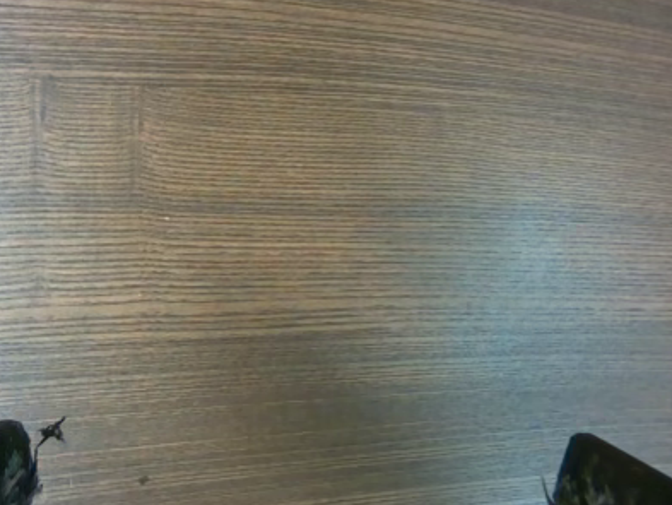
Please determine whether point x=378, y=469 is closer to the camera than point x=662, y=478. Write 1 for yes and 0 for no.
0
How far is point x=618, y=43 from me, looking through this camera, in metres? Answer in a sentence.
The distance between the camera and point x=618, y=43 comes out to 0.289 m.
Measure how far point x=204, y=243 and point x=378, y=469 are from each other. In metres, please. Answer in a sentence.
Point x=378, y=469 lies at a distance from point x=204, y=243 of about 0.135 m.
How far does point x=204, y=243 lie from the point of view of this shot, in metres? Answer in a sentence.
Point x=204, y=243 has a depth from the camera of 0.229 m.
how far apart point x=448, y=108 and point x=636, y=38
In metres, please. Answer in a sentence.
A straight line from point x=448, y=108 to point x=636, y=38 would be 0.115 m long.
Between point x=618, y=43 and point x=253, y=235, what's the distance, in metres? Answer in a sentence.
The vector from point x=618, y=43 to point x=253, y=235 has a length of 0.210 m.
the depth at point x=448, y=108, in metres? Answer in a sentence.
The distance between the lens and point x=448, y=108 is 0.261 m.
